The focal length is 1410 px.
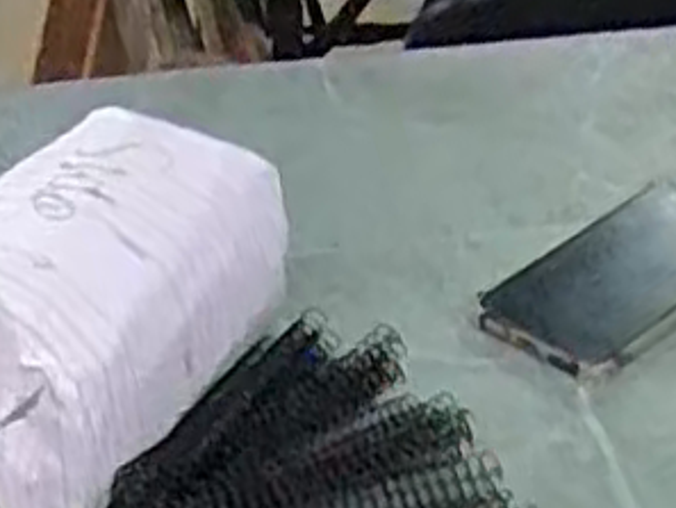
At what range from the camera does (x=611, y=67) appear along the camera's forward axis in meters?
0.983

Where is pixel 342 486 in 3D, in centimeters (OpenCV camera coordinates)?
(0.2, 9.7, 59.0)

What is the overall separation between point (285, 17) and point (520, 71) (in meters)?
0.676

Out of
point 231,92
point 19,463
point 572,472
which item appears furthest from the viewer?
point 231,92

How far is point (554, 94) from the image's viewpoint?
932 millimetres

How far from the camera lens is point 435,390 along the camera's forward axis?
65.5cm

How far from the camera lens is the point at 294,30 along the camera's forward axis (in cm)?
165.7

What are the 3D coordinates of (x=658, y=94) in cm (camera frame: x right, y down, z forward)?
(21.6, -10.7, 95.5)

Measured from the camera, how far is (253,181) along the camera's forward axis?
63.0 cm

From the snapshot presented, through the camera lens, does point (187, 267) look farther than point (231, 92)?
No

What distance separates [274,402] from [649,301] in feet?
0.704

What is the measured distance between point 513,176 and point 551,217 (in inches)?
1.56

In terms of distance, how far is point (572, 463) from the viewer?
615mm

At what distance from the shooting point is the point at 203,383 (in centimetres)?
61.2

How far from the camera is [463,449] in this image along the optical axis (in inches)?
24.30

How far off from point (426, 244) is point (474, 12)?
0.705 metres

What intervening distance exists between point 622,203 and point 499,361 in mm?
165

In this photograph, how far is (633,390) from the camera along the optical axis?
0.671 meters

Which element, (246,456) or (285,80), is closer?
(246,456)

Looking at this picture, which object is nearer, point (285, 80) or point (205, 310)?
point (205, 310)

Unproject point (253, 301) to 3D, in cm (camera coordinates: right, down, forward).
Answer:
(-3.8, 2.1, 63.1)

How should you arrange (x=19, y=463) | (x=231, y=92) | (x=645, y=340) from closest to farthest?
(x=19, y=463), (x=645, y=340), (x=231, y=92)

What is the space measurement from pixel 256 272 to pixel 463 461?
12.3 cm
